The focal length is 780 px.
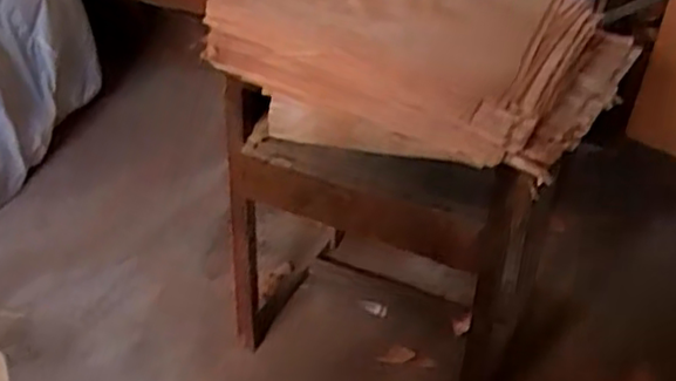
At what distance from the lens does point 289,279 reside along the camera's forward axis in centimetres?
200.0

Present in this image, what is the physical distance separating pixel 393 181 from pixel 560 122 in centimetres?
29.7

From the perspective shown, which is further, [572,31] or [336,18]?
[336,18]

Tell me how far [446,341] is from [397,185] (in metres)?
0.601

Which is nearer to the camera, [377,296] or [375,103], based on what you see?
[375,103]

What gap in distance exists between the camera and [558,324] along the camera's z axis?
5.769 feet

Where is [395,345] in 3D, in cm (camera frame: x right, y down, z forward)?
(13.2, 35.2, 179.1)

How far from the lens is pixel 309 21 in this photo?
1.317 meters

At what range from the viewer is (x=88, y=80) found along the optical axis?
2.663 metres

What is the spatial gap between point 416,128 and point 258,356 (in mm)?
808

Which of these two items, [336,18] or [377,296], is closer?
[336,18]

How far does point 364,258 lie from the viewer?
2.122 m

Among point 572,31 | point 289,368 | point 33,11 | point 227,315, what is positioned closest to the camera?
point 572,31

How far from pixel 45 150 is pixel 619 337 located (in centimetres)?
164.8

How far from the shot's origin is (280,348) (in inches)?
72.21

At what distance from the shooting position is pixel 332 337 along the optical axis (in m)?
1.878

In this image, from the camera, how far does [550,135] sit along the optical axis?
1134 millimetres

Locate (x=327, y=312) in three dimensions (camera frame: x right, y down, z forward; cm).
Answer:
(-2.5, 29.8, 193.3)

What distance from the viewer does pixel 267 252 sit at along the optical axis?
2.034 meters

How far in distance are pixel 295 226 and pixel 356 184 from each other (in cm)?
68.0

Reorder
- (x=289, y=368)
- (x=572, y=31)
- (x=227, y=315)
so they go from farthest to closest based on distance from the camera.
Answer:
(x=227, y=315)
(x=289, y=368)
(x=572, y=31)

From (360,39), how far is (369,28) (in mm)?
25

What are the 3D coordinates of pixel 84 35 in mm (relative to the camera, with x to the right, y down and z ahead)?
(-848, -521, 2676)
